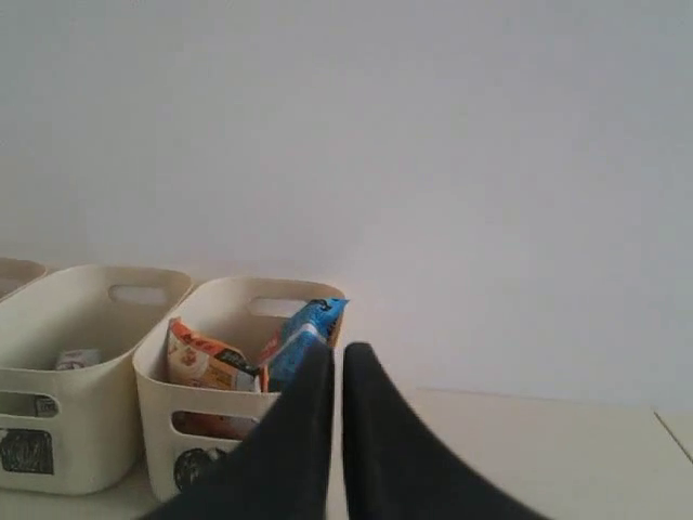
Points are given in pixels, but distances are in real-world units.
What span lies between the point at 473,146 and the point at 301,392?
544 mm

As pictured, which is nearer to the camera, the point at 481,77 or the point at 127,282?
the point at 481,77

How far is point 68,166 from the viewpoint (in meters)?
0.66

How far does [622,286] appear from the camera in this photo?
0.64m

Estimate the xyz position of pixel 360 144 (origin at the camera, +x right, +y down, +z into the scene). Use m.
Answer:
(0.018, -0.106, 0.611)

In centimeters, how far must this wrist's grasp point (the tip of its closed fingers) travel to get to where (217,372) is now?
38.4

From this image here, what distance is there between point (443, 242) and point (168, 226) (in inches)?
13.47

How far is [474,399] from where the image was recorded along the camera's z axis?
0.69 metres

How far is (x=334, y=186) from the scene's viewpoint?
0.63 metres

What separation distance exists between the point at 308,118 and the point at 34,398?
386mm

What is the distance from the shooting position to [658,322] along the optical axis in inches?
25.44

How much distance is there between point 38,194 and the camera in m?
0.68

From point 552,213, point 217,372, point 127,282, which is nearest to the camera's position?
point 217,372

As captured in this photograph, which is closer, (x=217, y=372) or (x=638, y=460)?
(x=217, y=372)

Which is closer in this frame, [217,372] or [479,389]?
[217,372]

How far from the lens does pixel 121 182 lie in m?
0.66

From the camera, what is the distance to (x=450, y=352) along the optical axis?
0.69 meters

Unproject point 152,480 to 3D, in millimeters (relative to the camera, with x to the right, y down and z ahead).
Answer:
(-177, 224, 496)

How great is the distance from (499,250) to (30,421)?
508 millimetres

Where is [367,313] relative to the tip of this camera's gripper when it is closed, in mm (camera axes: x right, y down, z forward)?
(30, 67, 562)

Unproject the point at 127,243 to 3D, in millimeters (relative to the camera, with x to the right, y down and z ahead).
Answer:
(-278, 8, 686)

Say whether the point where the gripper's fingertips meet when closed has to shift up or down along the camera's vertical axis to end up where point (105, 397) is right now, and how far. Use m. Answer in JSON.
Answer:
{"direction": "down", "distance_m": 0.110}

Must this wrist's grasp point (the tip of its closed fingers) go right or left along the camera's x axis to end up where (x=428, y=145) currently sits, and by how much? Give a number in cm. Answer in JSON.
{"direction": "right", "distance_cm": 9.5}

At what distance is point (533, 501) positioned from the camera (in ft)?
1.73

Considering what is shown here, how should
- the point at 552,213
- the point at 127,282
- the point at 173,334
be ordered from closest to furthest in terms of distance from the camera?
1. the point at 173,334
2. the point at 552,213
3. the point at 127,282

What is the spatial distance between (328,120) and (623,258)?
376mm

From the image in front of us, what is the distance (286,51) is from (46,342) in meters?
0.44
